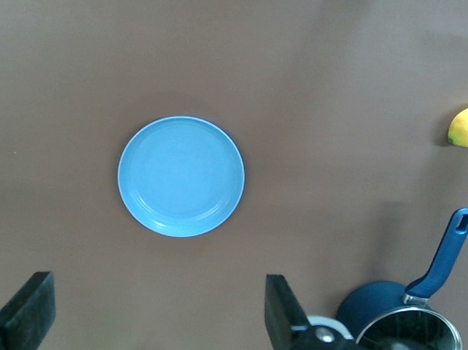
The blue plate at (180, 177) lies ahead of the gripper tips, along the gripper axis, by 42 centimetres.
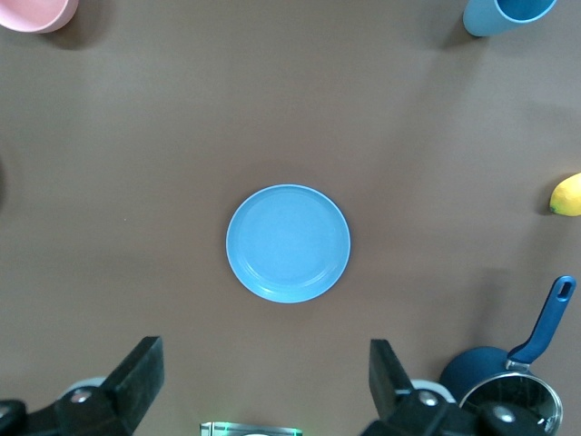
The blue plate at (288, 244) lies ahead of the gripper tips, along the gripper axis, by 42 centimetres.
